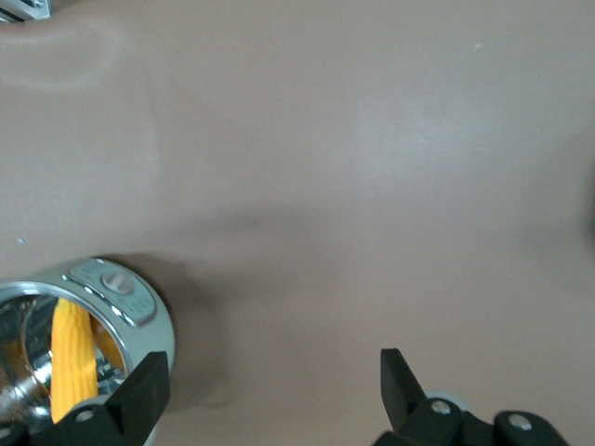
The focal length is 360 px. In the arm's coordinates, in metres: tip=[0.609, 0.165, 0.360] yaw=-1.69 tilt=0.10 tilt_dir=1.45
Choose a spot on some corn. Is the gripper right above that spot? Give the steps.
Corn: at (72, 348)
Spot straight below the gripper: (314, 237)
Offset right in the image ~ -0.310 m
Offset up in the image ~ -0.134 m
Image right, in the arm's axes = (cos(yaw), sin(yaw)) = (cos(-1.69), sin(-1.69)) = (-0.119, -0.993)
Image up, in the arm's axes = (-sin(yaw), cos(yaw)) = (0.993, -0.119)
Move = offset right * image right + offset up * image up = -0.310 * (-0.119, -0.993) + (-0.134) * (0.993, -0.119) = (-0.096, 0.324) m
New position = tip + move = (0.609, 0.165) + (-0.096, 0.324) = (0.513, 0.489) m
Distance to move = sqrt((-0.096)**2 + 0.324**2) = 0.338 m
Lined up (within 0.02 m)? 0.338 >= 0.02, so no
